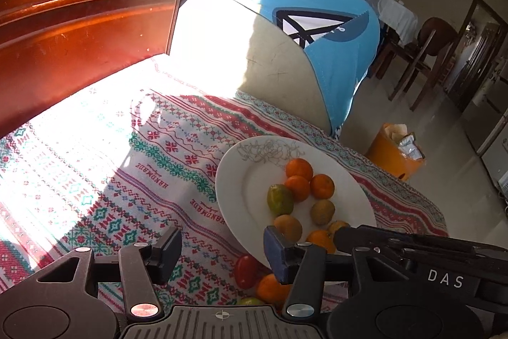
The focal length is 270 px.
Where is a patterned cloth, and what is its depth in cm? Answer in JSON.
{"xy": [118, 162], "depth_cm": 26.1}
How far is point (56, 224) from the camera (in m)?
0.194
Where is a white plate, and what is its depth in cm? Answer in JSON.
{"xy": [255, 162], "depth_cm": 31.3}
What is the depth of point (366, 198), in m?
0.311
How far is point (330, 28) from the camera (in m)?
0.311
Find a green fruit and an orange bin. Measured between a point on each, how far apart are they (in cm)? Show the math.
Green fruit: at (279, 196), depth ≈ 26.1 cm
Orange bin: at (384, 153), depth ≈ 71.2 cm
Gap across the image ≈ 44.4 cm
Depth gap = 71.2 - 26.1 = 45.1 cm
Straight-line distance = √(gap across the image² + depth gap²) = √(44.4² + 45.1²) = 63.3 cm
